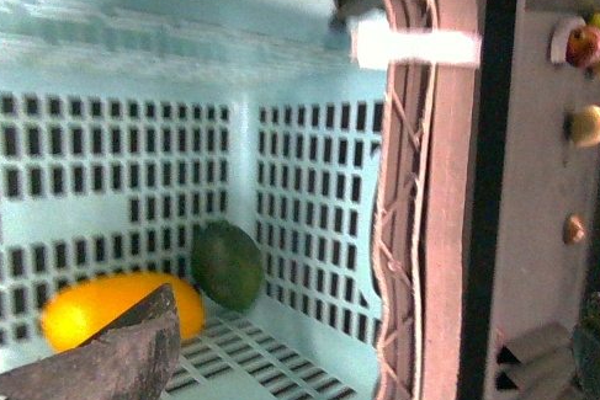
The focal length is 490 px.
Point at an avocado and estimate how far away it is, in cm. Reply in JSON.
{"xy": [226, 265], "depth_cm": 40.2}
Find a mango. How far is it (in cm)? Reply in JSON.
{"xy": [91, 305], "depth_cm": 34.5}
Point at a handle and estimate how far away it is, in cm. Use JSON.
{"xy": [435, 213], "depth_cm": 14.0}
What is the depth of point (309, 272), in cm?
42.1
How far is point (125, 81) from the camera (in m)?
0.36
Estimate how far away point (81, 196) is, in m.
0.35
